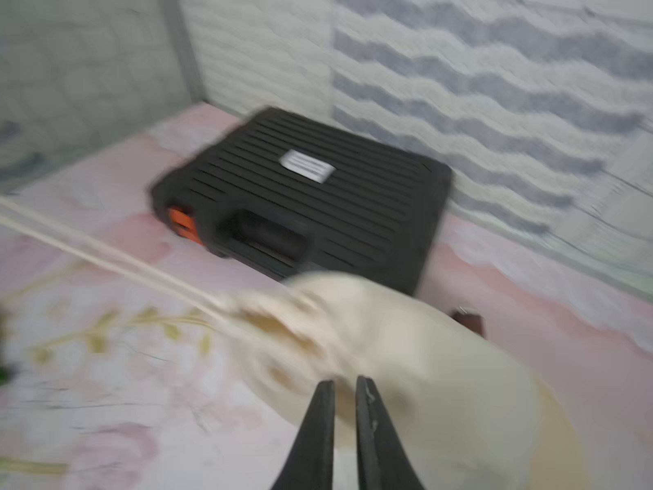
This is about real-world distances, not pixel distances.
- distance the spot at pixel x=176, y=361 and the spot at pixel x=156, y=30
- They're about 25.3 inches apart.
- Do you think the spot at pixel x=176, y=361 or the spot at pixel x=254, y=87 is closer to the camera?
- Going with the spot at pixel x=176, y=361.
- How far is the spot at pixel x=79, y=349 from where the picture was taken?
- That's 12.7 inches.
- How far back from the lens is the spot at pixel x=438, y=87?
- Roughly 15.1 inches.
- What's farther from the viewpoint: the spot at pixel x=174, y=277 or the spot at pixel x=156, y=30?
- The spot at pixel x=156, y=30, by depth.
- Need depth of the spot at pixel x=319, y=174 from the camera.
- 15.3 inches.
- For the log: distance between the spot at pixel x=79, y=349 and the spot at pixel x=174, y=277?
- Estimated: 4.5 inches.
